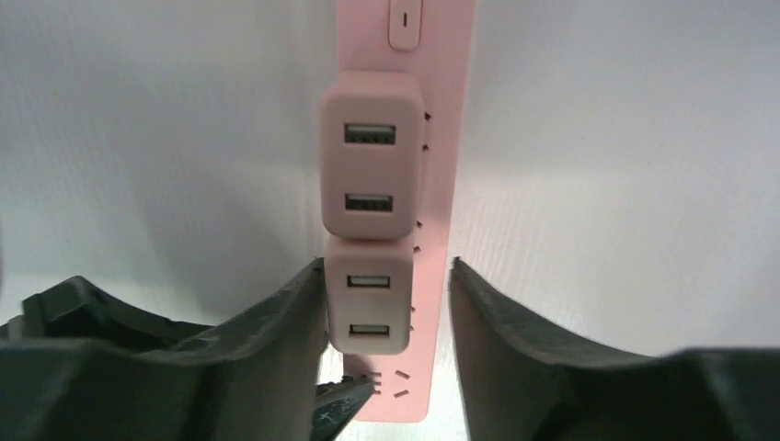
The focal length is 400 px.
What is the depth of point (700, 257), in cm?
19.9
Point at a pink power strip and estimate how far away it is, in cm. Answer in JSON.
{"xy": [434, 62], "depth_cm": 13.2}
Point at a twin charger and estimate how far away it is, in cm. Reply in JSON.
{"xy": [372, 118], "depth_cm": 9.6}
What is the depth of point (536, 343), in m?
0.076
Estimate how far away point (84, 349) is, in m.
0.035
